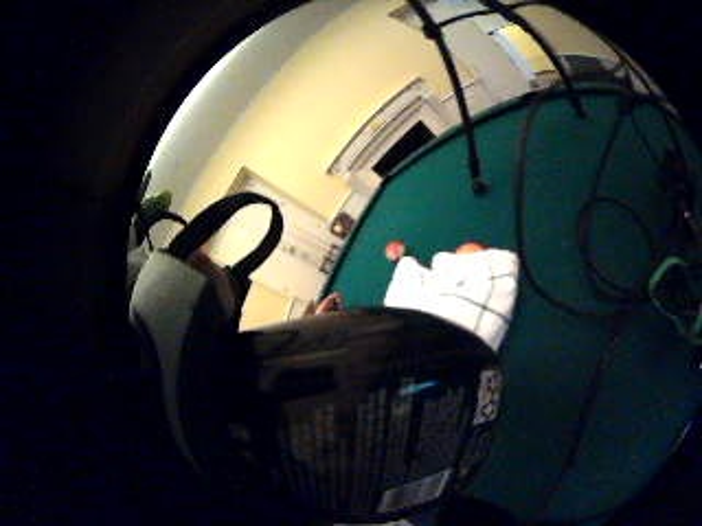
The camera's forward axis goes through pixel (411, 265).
Tell me how far into the scene the surface at (461, 310) sits, measured from the camera.
a: 547 mm b: 189 mm c: 384 mm d: 270 mm
b

Which of the surface at (395, 294) or the surface at (472, 329) is the shorter distance from the camera?
a: the surface at (472, 329) b: the surface at (395, 294)
a

How far do you reckon the surface at (472, 329) is from the surface at (431, 244)?
a: 189 mm b: 291 mm
b

So how far away from us is the surface at (444, 224) in this picture?
a: 436 mm b: 294 mm
a

Find the real distance, not the image one, between the surface at (395, 294) and the surface at (444, 224).
a: 208 mm b: 422 mm
a

Along the viewing direction, how far away is the surface at (431, 244)?
a: 437 mm b: 213 mm c: 104 mm d: 50 mm
a

Compute the depth of the surface at (442, 237) in camera coordinates.
a: 418 mm b: 194 mm
a

